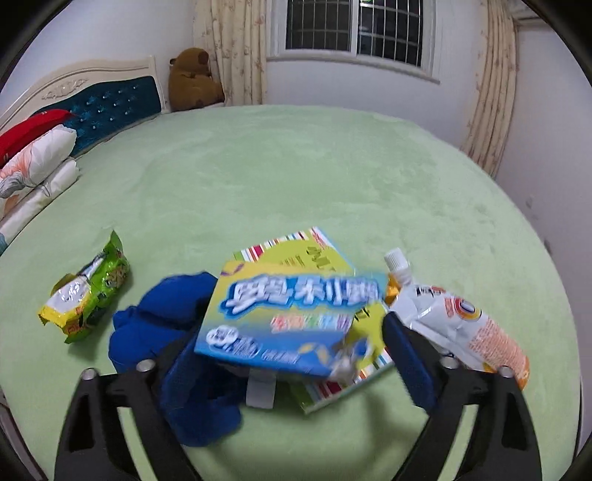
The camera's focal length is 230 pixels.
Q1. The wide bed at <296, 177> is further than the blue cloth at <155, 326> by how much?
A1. by 0.278 m

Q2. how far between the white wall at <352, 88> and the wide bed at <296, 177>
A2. roughly 1.834 m

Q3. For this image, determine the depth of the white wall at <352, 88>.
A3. It's roughly 1.550 m from the lens.

